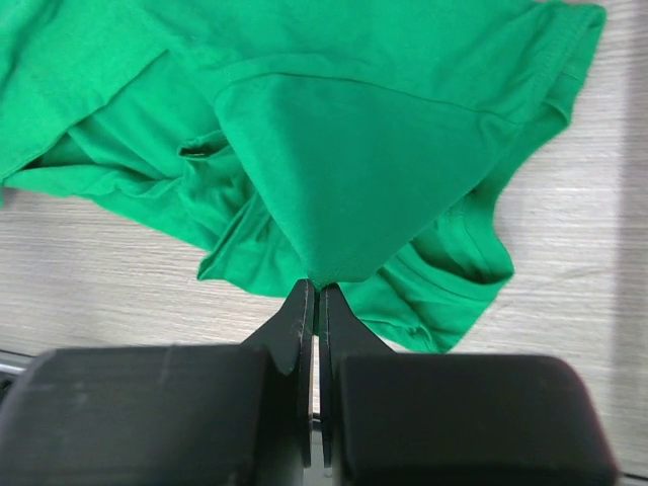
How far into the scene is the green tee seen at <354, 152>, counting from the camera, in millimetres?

about 217 millimetres

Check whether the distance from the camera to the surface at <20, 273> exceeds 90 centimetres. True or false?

false

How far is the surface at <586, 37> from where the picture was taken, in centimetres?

about 21.0 centimetres

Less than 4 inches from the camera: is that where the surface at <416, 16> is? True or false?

false

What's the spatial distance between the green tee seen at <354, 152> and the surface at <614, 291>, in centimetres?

about 18.8 centimetres

